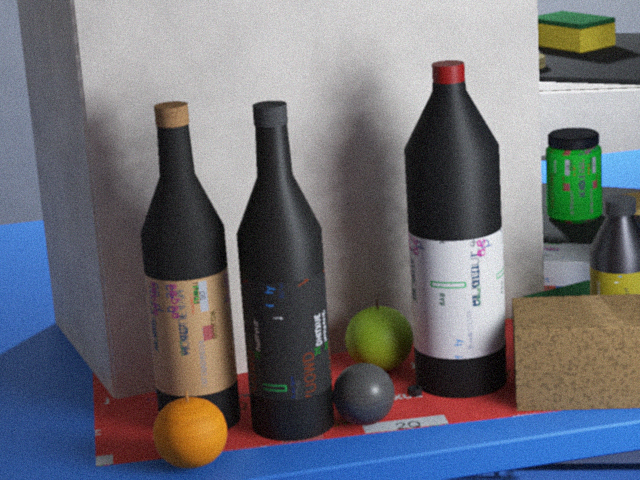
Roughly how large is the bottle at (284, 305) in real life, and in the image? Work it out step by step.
True size ≈ 30.5 cm
Edge pixels: (268, 101), (295, 440)
Apparent size = sqrt((295 - 268)^2 + (440 - 101)^2) = 340 px
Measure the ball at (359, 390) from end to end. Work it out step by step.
True size ≈ 5.6 cm
Edge pixels: (341, 372), (385, 416)
Apparent size = sqrt((385 - 341)^2 + (416 - 372)^2) = 62 px
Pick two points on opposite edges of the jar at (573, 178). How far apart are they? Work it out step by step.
True size ≈ 12.0 cm
Edge pixels: (573, 127), (574, 223)
Apparent size = sqrt((574 - 573)^2 + (223 - 127)^2) = 96 px
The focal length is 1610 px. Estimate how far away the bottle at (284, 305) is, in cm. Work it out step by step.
Distance from the camera = focal length * true size / apparent size = 1610 * 30.5 / 340 = 144.4 cm
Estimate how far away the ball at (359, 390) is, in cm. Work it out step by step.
Distance from the camera = focal length * true size / apparent size = 1610 * 5.6 / 62 = 145.4 cm
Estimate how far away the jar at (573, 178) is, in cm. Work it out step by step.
Distance from the camera = focal length * true size / apparent size = 1610 * 12.0 / 96 = 201.2 cm
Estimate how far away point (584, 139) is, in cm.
196.8
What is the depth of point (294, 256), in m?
1.400
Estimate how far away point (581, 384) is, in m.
1.466
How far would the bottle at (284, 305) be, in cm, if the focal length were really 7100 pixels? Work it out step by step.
Distance from the camera = focal length * true size / apparent size = 7100 * 30.5 / 340 = 636.9 cm
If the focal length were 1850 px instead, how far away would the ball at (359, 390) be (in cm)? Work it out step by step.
Distance from the camera = focal length * true size / apparent size = 1850 * 5.6 / 62 = 167.1 cm
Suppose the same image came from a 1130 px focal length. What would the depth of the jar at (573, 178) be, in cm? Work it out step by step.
Distance from the camera = focal length * true size / apparent size = 1130 * 12.0 / 96 = 141.2 cm
